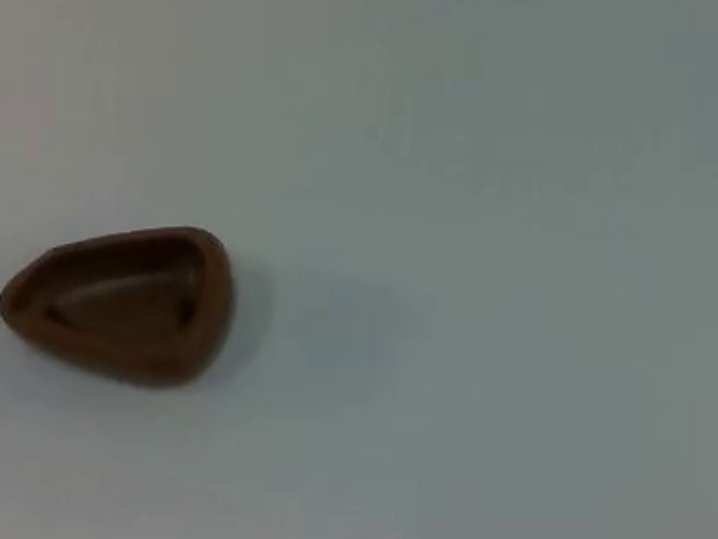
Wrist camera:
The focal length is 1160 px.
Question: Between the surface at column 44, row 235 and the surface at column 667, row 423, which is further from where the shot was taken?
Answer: the surface at column 44, row 235

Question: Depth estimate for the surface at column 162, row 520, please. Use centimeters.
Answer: 44.3 centimeters

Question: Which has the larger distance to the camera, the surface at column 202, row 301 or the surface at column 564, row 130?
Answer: the surface at column 564, row 130

